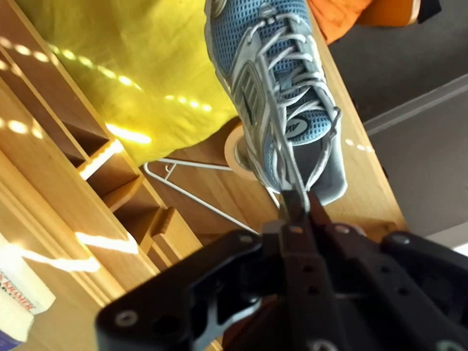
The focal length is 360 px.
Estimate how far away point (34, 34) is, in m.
0.52
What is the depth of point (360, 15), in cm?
67.3
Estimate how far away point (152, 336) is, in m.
0.09
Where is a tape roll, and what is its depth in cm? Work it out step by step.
Position in the image: (235, 151)
Edges: (231, 132), (243, 178)
Size in the image = √((243 - 231)² + (178 - 132)²) = 48 px
True size ≈ 9.4 cm
Distance = focal length × true size / size in the image = 360 × 9.4 / 48 = 70.5 cm
